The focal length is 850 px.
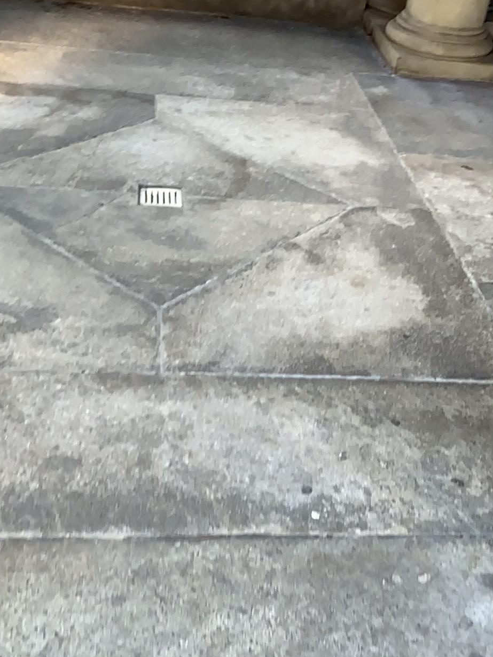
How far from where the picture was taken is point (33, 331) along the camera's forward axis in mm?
2206

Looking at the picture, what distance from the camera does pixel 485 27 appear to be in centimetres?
444

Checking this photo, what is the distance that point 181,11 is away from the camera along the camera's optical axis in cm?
479

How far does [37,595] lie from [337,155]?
7.44 feet

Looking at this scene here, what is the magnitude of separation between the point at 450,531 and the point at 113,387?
840mm

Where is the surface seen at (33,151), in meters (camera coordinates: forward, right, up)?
(3.11, -0.78, 0.65)

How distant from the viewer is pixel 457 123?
152 inches

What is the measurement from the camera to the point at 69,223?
269cm

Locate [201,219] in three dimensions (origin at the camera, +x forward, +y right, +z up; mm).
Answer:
(2812, -149, 362)

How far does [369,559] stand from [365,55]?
345cm

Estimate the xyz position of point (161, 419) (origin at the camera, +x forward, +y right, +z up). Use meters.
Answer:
(2.00, -0.20, -0.21)

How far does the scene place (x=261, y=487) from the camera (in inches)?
73.1

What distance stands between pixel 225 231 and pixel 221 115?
1052 mm

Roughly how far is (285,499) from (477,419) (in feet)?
1.89

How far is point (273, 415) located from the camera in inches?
80.9

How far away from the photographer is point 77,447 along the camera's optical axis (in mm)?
1893

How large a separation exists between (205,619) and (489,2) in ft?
12.8

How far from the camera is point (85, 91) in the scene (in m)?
3.67
